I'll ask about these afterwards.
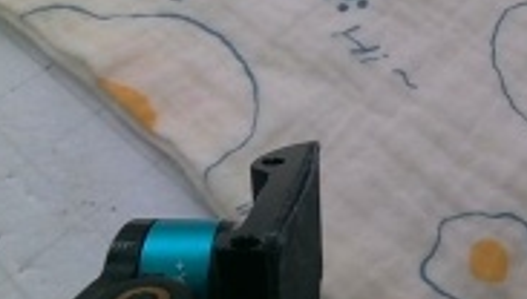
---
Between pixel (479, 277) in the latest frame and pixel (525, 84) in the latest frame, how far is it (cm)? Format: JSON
{"value_cm": 6.0}
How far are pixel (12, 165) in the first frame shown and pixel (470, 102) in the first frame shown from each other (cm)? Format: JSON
{"value_cm": 11.6}
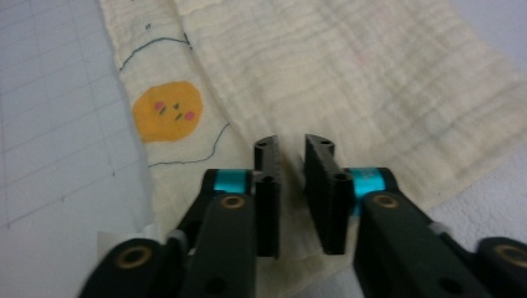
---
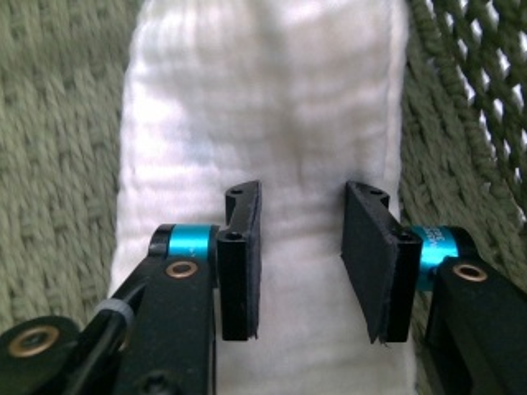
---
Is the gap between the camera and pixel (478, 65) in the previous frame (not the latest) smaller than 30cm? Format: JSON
{"value": true}
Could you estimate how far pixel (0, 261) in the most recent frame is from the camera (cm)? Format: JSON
{"value_cm": 11.2}
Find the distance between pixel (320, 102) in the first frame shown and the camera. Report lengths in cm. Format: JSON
{"value_cm": 16.6}
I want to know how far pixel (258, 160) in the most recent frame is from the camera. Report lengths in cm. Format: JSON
{"value_cm": 10.2}
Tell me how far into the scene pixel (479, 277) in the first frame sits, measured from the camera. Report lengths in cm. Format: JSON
{"value_cm": 13.1}
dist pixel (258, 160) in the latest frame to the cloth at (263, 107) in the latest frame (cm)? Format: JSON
{"value_cm": 1.9}
